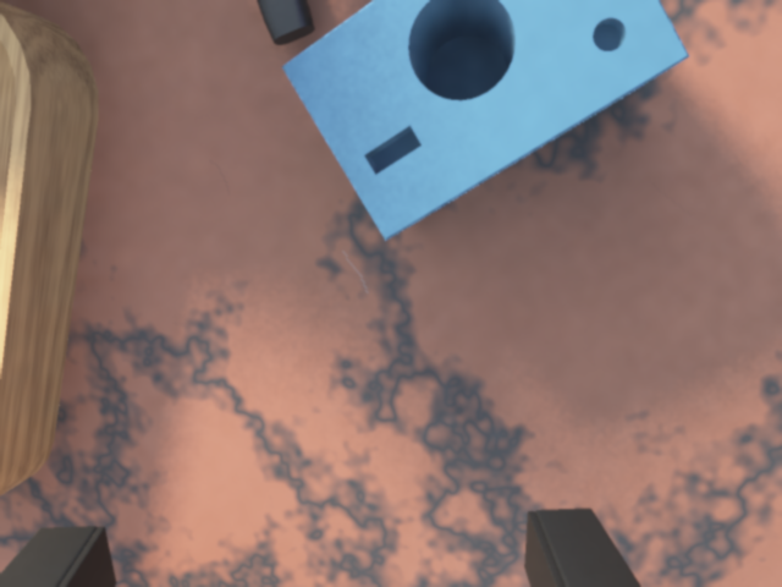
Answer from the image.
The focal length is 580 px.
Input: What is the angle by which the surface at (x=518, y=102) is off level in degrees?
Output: 0
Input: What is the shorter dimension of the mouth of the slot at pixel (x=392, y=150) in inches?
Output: 0.2
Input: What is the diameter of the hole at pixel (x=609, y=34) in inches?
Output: 0.3
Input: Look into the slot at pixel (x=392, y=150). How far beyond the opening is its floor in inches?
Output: 0.3
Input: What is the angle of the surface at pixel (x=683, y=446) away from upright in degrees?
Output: 90
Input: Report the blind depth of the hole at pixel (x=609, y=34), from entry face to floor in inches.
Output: 0.2
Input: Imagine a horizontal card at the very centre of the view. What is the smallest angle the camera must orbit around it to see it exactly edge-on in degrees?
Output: 76
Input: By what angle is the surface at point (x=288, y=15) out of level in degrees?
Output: 4
